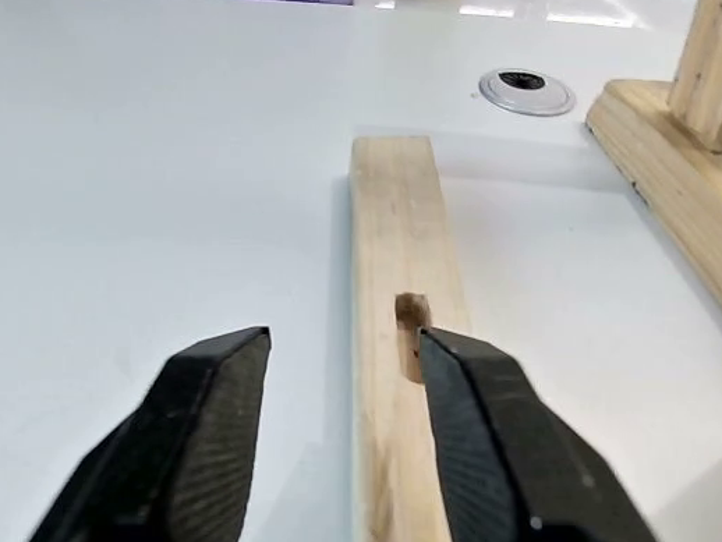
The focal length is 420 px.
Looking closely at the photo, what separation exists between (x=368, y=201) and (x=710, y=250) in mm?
148

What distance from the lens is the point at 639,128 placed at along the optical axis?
23.6 cm

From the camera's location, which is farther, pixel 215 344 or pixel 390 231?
pixel 390 231

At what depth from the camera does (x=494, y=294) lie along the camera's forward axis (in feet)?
0.569

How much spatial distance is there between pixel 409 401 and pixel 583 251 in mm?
127

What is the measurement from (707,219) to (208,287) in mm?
213

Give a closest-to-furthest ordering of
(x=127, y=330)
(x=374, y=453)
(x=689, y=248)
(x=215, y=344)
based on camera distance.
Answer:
1. (x=215, y=344)
2. (x=374, y=453)
3. (x=127, y=330)
4. (x=689, y=248)

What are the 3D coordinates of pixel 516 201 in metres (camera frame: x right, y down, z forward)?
(0.077, -0.034, 0.220)

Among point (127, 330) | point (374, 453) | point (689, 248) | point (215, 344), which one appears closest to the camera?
point (215, 344)

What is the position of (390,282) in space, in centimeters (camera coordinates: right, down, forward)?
(1.0, 0.4, 14.8)

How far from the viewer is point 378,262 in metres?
0.154

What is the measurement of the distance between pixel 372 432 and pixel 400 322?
0.039m

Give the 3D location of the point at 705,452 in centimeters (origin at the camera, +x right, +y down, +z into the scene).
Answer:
(11.1, 5.8, 13.6)

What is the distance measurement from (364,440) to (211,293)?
0.085 metres

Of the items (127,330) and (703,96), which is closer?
(127,330)

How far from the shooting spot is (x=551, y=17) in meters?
0.425

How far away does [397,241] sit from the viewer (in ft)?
0.533

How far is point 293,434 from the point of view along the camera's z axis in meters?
0.121

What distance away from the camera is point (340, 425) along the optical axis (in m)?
0.125

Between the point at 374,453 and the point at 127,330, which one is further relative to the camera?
the point at 127,330

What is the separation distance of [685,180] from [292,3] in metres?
0.336

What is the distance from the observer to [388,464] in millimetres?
104

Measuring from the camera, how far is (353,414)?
5.05 inches
